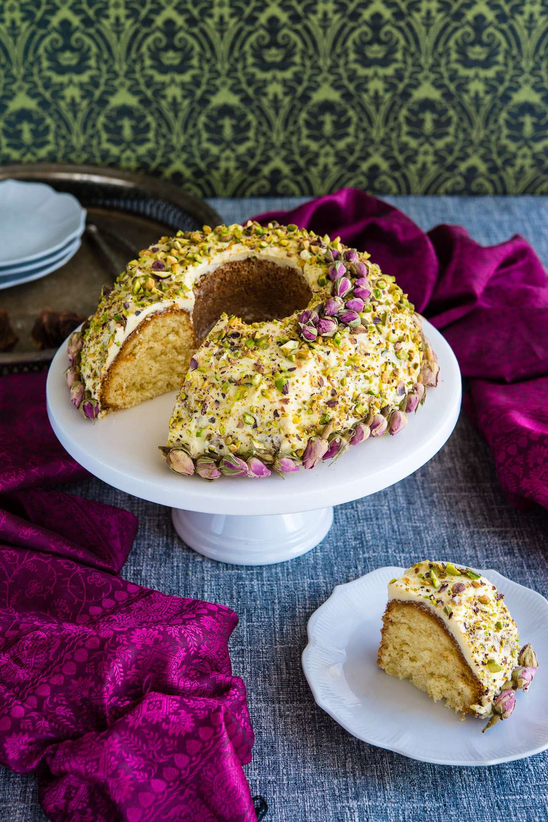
The distance separating the white cake stand near column 244, row 500 and the bundt cake near column 260, row 349 is roughly ten centimetres.
Physically, the cake stand base is about eleven centimetres in length.
The maximum extent of the bundt cake near column 260, row 349 is roughly twenty-five centimetres.
Seen from the camera, the white cake stand lies at a depth of seventy-five centimetres.
Looking at the cake stand base and the slice of cake near column 454, row 639, what sits nearer the lens is the slice of cake.
The breadth of the slice of cake near column 454, row 639 is about eight centimetres.
The bundt cake near column 260, row 349 lies at roughly seventy-eight centimetres from the camera.
